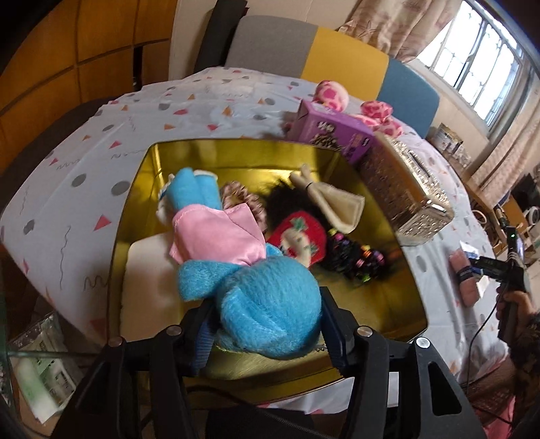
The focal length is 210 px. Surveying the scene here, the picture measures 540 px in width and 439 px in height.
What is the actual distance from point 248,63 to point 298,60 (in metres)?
0.238

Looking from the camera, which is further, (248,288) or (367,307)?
(367,307)

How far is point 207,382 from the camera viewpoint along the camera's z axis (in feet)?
0.454

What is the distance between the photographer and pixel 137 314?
0.133 m

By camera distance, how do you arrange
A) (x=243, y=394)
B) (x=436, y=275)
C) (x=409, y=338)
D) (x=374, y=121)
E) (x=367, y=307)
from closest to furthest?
(x=243, y=394) → (x=409, y=338) → (x=367, y=307) → (x=436, y=275) → (x=374, y=121)

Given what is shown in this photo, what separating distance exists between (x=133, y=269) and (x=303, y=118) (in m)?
0.282

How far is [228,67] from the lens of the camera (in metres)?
0.750

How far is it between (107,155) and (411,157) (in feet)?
1.691

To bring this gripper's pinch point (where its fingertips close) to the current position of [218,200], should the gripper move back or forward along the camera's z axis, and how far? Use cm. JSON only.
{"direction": "forward", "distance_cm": 2.5}

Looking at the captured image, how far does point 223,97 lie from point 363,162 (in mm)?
389

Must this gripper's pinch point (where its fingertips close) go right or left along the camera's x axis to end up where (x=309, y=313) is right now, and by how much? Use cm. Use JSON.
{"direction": "right", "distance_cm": 2.0}

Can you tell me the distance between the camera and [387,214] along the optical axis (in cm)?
26.1

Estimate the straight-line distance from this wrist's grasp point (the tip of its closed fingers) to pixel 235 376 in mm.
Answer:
91

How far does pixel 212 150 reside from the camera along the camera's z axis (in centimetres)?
25.4

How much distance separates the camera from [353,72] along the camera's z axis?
0.687 meters

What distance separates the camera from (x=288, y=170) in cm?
30.9

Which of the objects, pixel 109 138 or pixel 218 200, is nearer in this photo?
pixel 218 200

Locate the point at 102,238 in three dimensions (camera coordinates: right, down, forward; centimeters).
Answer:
(-19.3, 0.4, 18.5)

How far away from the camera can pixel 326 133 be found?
266 mm

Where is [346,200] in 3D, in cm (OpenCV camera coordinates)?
(9.1, -4.1, 22.8)

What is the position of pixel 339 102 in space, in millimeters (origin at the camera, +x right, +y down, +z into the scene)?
(138, -259, 325)

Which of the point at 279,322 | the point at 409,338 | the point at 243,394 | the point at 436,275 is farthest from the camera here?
the point at 436,275

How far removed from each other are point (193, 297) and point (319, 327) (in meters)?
0.067

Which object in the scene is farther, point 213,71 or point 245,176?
point 213,71

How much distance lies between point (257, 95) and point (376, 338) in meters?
0.614

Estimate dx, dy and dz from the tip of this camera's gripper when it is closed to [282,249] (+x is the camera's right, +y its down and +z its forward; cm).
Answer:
(1.4, -2.2, 6.5)

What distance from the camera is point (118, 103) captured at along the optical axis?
37.3 cm
